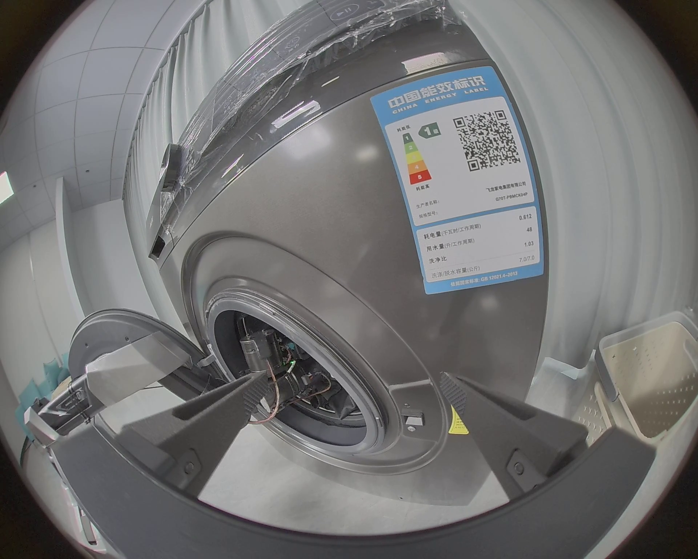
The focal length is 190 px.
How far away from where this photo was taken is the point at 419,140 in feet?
0.24

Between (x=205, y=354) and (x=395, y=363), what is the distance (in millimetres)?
400

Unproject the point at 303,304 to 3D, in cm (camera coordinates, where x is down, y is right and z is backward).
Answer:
(2.1, -3.8, -15.3)

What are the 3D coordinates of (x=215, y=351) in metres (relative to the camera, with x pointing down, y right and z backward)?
(0.140, -0.260, -0.306)

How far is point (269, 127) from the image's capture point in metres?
0.10

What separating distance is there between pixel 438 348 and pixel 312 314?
0.10 metres

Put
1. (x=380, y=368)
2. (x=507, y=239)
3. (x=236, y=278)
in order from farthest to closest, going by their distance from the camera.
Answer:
(x=236, y=278), (x=380, y=368), (x=507, y=239)

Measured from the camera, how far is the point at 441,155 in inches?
2.85

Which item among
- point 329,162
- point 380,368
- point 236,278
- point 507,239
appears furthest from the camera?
point 236,278

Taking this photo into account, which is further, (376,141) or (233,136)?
(233,136)

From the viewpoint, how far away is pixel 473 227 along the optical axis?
0.08 metres

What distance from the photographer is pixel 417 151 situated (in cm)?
7.6

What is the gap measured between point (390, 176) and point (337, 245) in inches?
1.94

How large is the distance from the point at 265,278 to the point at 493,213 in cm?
17.0

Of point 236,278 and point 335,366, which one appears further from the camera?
point 236,278

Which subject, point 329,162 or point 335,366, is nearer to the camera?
point 329,162

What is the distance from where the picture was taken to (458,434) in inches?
5.13

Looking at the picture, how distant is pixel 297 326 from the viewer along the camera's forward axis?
0.530 ft

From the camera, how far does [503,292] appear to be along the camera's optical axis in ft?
0.27

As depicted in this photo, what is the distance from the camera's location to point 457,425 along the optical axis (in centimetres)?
12.6

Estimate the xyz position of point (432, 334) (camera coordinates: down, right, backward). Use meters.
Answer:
(0.035, 0.052, -0.109)

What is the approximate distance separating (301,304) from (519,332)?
15.5cm

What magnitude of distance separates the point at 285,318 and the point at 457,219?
0.496 ft
